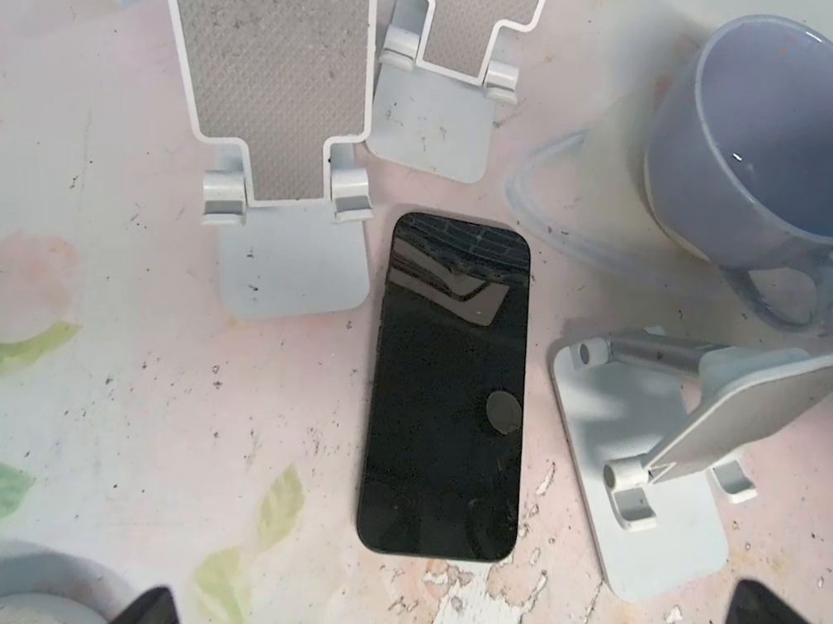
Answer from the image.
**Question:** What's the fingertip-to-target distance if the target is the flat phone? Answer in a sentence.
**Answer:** It measures 16.7 centimetres.

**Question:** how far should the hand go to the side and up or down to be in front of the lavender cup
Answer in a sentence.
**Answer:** The move is 19.3 centimetres to the right and 0.9 centimetres up.

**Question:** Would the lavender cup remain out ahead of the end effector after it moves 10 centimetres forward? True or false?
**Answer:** True.

